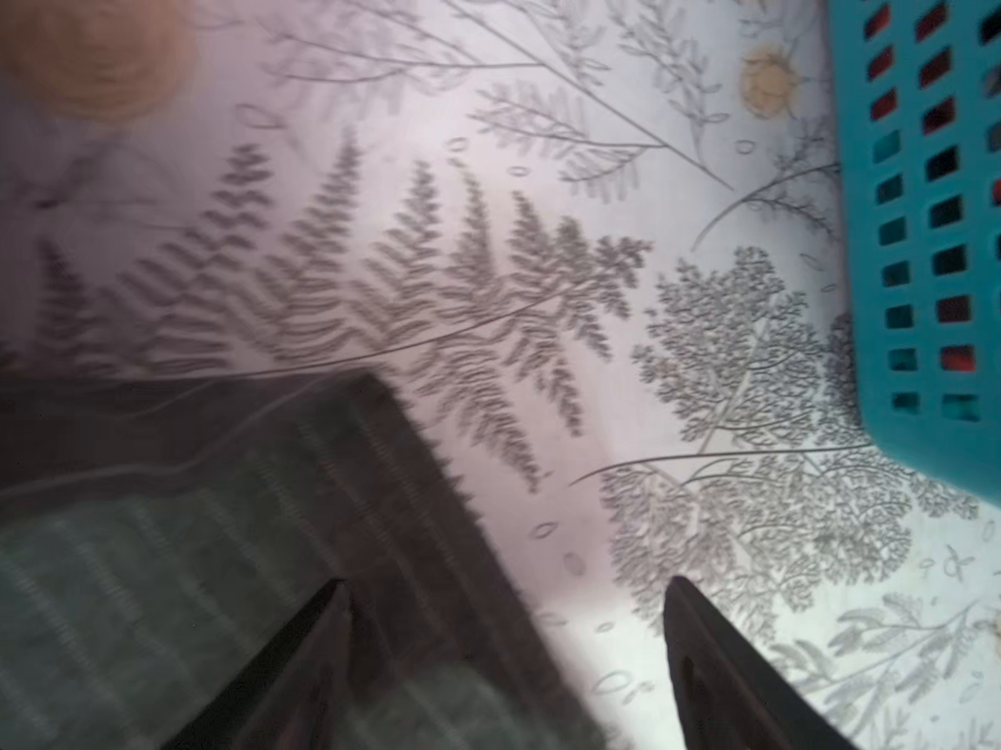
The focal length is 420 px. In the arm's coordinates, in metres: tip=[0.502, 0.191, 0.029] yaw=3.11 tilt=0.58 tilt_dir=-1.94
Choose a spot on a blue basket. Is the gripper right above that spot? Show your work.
Blue basket: at (976, 87)
Where the gripper would land: (494, 582)
Offset right in the picture ≈ 0.102 m
Offset up in the picture ≈ 0.107 m
Picture right, in the arm's axes = (cos(yaw), sin(yaw)) = (cos(3.11), sin(3.11)) = (-1.000, 0.032)
Picture up, in the arm's axes = (-sin(yaw), cos(yaw)) = (-0.032, -1.000)
Move = offset right · picture right + offset up · picture up = 0.102 · (-1.000, 0.032) + 0.107 · (-0.032, -1.000) = (-0.105, -0.104) m
Target = tip + move = (0.502, 0.191) + (-0.105, -0.104) = (0.397, 0.087) m
Length of the move = √((-0.105)² + (-0.104)²) = 0.148 m
Lined up (within 0.02 m)? 0.148 ≥ 0.02, so no
